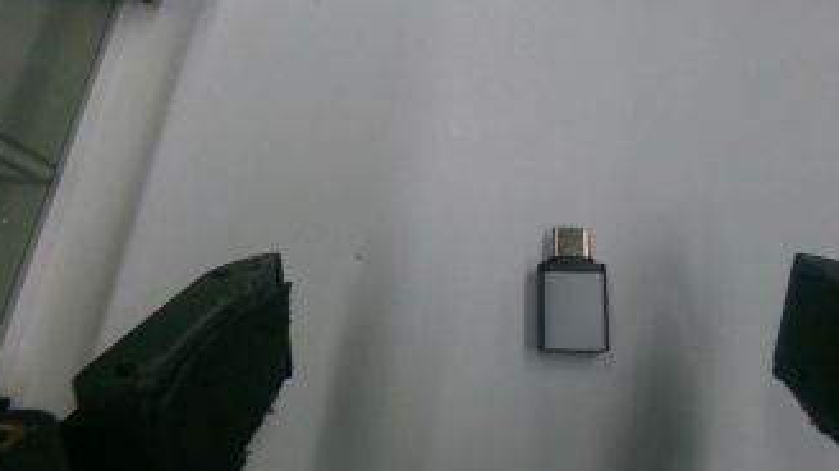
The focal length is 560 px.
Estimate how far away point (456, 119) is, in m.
0.132
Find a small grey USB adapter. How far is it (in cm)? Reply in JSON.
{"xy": [571, 275], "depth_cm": 11.6}
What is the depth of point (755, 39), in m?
0.142
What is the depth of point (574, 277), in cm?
11.6
